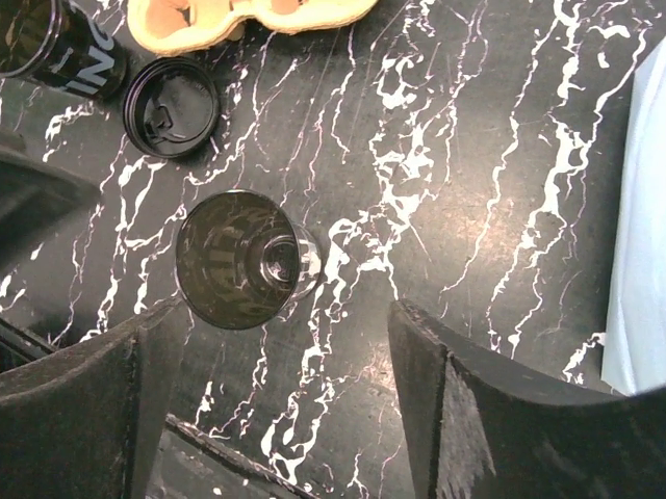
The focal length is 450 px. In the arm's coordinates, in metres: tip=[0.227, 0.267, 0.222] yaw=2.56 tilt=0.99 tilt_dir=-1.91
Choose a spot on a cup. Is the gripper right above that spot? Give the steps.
Cup: pixel (247, 254)
Going straight down, the gripper lands at: (389, 296)
Error right in the image ≈ -0.113 m
Error up in the image ≈ 0.034 m
Image right, in the arm's axes = (cos(yaw), sin(yaw)) = (cos(2.56), sin(2.56)) = (-0.836, 0.549)
Image up, in the arm's axes = (-sin(yaw), cos(yaw)) = (-0.549, -0.836)
Move = error right × image right + error up × image up = -0.113 × (-0.836, 0.549) + 0.034 × (-0.549, -0.836) = (0.076, -0.090) m
New position = tip + move = (0.227, 0.267) + (0.076, -0.090) = (0.303, 0.177) m
Length of the move = √(0.076² + (-0.090)²) = 0.118 m
Lined up (within 0.02 m)? 0.118 ≥ 0.02, so no
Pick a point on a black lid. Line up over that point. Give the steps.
Black lid: pixel (170, 104)
Going straight down, the gripper lands at: (389, 296)
Error right in the image ≈ -0.195 m
Error up in the image ≈ 0.175 m
Image right, in the arm's axes = (cos(yaw), sin(yaw)) = (cos(2.56), sin(2.56)) = (-0.836, 0.549)
Image up, in the arm's axes = (-sin(yaw), cos(yaw)) = (-0.549, -0.836)
Move = error right × image right + error up × image up = -0.195 × (-0.836, 0.549) + 0.175 × (-0.549, -0.836) = (0.067, -0.253) m
New position = tip + move = (0.227, 0.267) + (0.067, -0.253) = (0.294, 0.014) m
Length of the move = √(0.067² + (-0.253)²) = 0.262 m
Lined up to begin with (within 0.02 m)? 0.262 ≥ 0.02, so no
